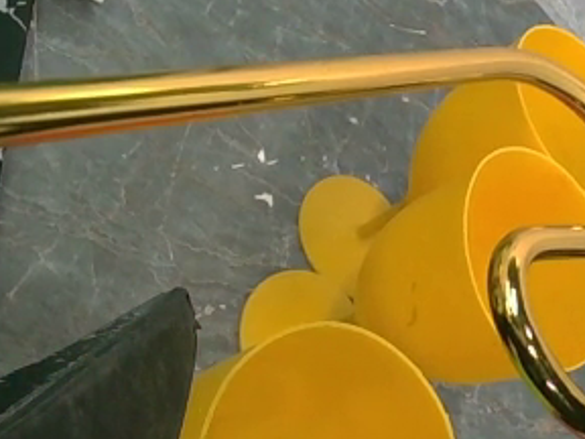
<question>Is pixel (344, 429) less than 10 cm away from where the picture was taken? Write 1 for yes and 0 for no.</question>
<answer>0</answer>
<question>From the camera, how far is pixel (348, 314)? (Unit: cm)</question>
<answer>42.9</answer>
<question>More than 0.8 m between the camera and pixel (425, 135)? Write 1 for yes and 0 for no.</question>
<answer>0</answer>
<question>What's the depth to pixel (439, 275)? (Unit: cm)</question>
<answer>27.0</answer>
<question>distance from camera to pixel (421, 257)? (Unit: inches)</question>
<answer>11.0</answer>
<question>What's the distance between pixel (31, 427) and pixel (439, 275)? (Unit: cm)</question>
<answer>19.3</answer>
